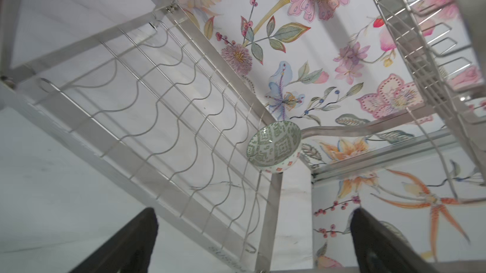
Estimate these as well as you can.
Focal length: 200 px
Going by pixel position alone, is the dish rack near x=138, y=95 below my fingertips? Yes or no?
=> no
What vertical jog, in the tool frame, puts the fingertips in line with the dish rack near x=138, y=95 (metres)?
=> 0.034 m down
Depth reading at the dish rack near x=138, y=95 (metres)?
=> approximately 0.311 m
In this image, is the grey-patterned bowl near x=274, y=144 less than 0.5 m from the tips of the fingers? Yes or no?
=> yes
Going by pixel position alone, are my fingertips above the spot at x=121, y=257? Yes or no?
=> yes
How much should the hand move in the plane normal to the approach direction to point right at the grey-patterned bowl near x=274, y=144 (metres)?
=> 0.045 m right and 0.184 m down
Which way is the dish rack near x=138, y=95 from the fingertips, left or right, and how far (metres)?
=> 0.182 m left
